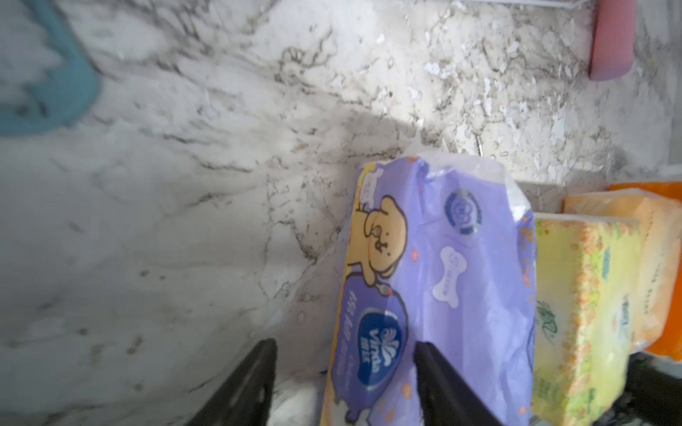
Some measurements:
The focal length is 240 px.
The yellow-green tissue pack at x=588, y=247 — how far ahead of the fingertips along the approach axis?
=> 5.1 centimetres from the fingertips.
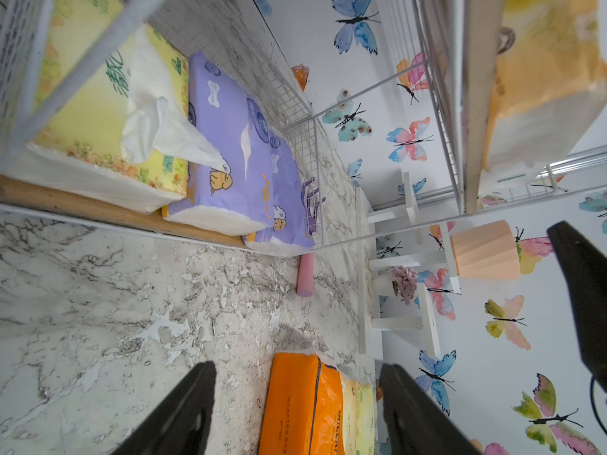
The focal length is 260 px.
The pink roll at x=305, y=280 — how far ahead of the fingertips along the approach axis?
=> 27.7 centimetres from the fingertips.
